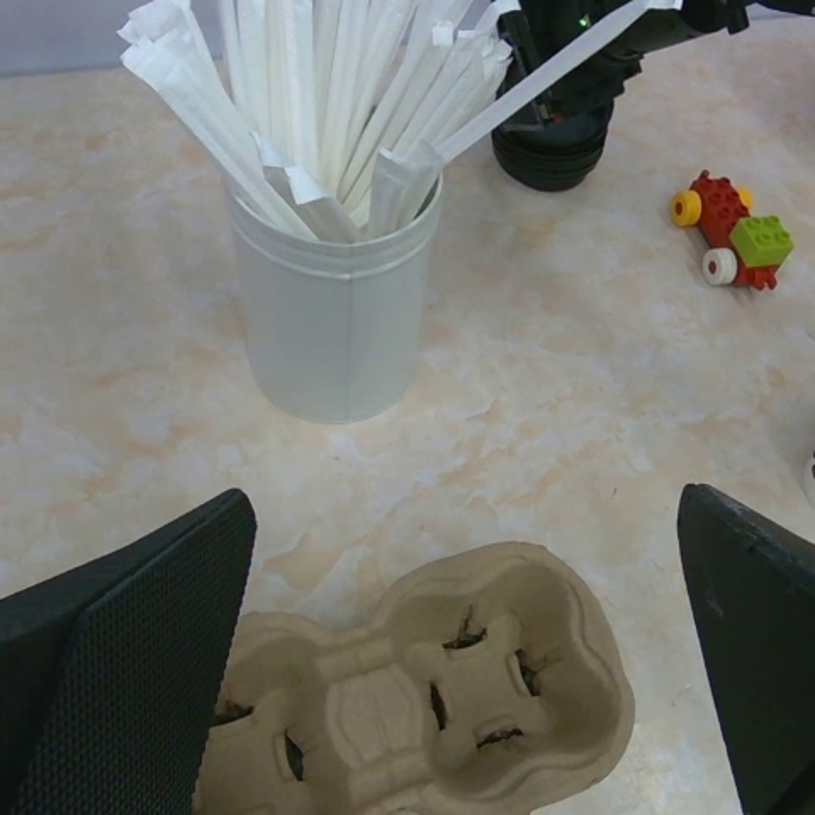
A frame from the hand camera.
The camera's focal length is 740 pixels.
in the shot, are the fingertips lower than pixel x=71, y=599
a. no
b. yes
a

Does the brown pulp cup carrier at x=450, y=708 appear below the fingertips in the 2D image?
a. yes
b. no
a

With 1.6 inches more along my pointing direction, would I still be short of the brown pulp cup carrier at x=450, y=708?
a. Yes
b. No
b

